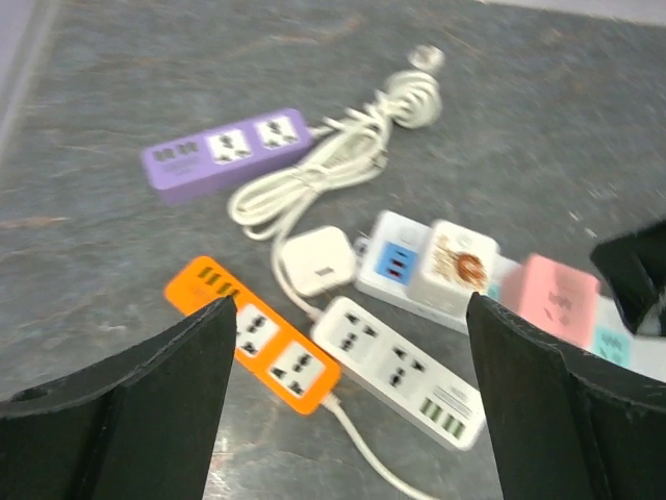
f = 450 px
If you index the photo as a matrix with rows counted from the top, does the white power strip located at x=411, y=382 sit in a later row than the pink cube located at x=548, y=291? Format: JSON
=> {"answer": "yes"}
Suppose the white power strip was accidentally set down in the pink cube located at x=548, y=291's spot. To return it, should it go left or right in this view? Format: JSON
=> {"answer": "left"}
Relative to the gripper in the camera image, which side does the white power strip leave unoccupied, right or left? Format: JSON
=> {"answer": "left"}
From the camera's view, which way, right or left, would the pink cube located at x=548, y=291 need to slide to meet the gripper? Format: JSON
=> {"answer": "left"}
